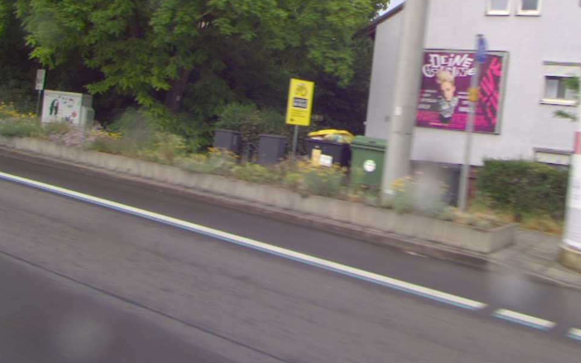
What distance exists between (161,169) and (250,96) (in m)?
11.8

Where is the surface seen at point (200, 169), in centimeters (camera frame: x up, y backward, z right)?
(25, -1214, -181)

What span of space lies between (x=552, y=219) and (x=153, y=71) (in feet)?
43.9

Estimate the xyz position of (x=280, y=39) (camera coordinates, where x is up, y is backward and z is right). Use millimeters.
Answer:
(4236, -18078, -298)

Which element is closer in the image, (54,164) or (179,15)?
(54,164)

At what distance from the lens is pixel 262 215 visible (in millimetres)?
10545

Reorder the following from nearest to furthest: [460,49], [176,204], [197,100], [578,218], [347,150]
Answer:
[578,218] → [176,204] → [347,150] → [460,49] → [197,100]

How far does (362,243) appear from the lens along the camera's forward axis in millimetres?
9139

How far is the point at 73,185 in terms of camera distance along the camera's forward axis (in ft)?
36.6

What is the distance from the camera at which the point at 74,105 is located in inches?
868

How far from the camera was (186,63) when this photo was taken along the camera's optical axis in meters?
18.1

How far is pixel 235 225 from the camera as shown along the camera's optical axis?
9149 mm

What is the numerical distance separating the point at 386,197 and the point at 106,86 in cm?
1334

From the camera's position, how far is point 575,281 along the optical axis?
26.1 feet

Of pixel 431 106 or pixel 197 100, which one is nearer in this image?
pixel 431 106

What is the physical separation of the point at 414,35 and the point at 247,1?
644 cm

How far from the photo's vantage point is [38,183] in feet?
36.3

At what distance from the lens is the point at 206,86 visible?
23442 mm

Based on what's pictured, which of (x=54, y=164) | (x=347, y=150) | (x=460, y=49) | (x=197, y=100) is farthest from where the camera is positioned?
(x=197, y=100)

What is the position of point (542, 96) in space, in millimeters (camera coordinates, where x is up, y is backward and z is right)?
(2619, -18528, 8101)

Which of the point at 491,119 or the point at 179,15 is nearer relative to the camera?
the point at 179,15

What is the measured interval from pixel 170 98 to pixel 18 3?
18.9 ft

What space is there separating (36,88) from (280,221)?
16.7m
